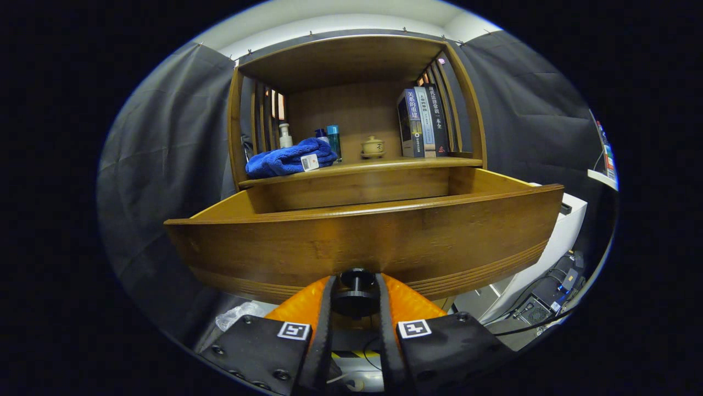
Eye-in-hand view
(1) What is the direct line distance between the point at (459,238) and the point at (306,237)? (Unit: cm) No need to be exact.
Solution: About 13 centimetres
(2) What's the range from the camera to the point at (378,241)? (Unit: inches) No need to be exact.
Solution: About 5 inches
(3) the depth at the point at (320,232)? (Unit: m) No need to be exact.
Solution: About 0.14 metres
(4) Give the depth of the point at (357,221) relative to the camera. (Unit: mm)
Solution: About 132 millimetres
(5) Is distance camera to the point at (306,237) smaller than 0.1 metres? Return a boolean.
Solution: False
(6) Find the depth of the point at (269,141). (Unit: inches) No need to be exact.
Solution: About 20 inches
